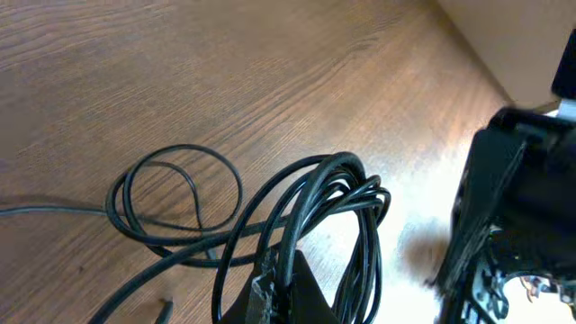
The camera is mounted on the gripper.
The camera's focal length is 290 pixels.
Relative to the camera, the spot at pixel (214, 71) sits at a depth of 32 cm.
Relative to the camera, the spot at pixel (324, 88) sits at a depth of 40 cm.
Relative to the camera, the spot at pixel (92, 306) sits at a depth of 20 cm.
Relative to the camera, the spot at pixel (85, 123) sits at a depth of 24 cm.
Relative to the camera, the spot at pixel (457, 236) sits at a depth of 13 cm.
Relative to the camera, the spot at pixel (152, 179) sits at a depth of 25 cm.
